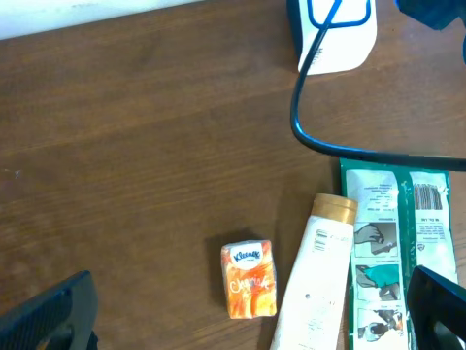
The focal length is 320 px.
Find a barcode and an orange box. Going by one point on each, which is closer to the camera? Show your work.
Barcode: pixel (426, 193), depth ≈ 37.7 cm
Orange box: pixel (248, 265), depth ≈ 33.6 cm
Comparison: 33.6 < 37.7
Answer: orange box
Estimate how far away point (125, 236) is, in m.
0.355
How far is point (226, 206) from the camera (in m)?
0.371
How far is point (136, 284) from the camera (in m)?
0.346
